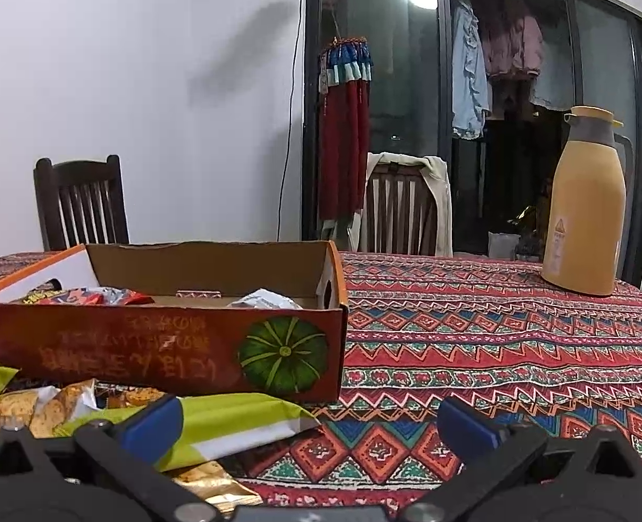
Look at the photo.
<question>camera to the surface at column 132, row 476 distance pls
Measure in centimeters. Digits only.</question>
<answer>5.9</answer>
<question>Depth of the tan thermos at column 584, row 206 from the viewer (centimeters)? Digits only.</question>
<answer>51.3</answer>
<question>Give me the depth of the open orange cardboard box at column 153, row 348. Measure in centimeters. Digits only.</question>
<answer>24.2</answer>
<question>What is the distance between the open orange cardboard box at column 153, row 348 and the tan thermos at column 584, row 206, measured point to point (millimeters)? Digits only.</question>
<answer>613</answer>
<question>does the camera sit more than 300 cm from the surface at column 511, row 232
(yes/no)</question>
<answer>Yes</answer>
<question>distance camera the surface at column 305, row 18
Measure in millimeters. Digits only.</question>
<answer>1729</answer>
